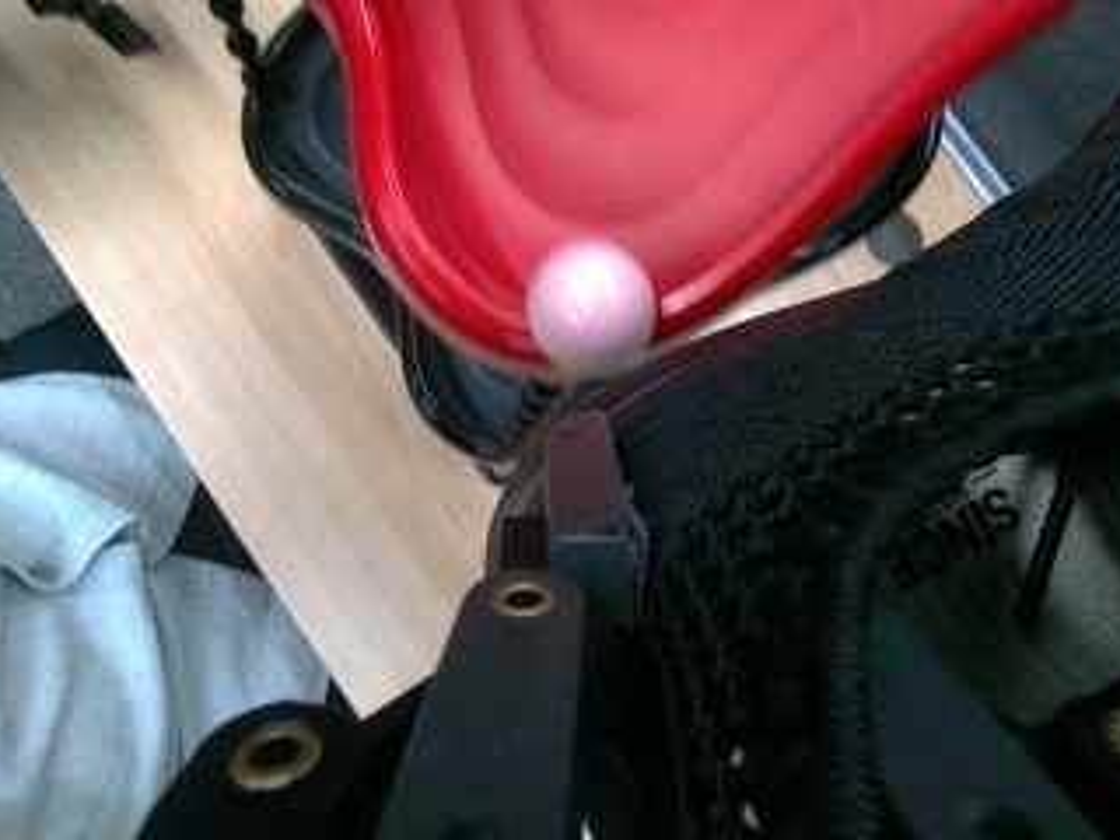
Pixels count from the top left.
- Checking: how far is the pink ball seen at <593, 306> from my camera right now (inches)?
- approx. 7.4 inches
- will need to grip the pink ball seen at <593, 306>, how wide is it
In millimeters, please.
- approx. 33 millimeters
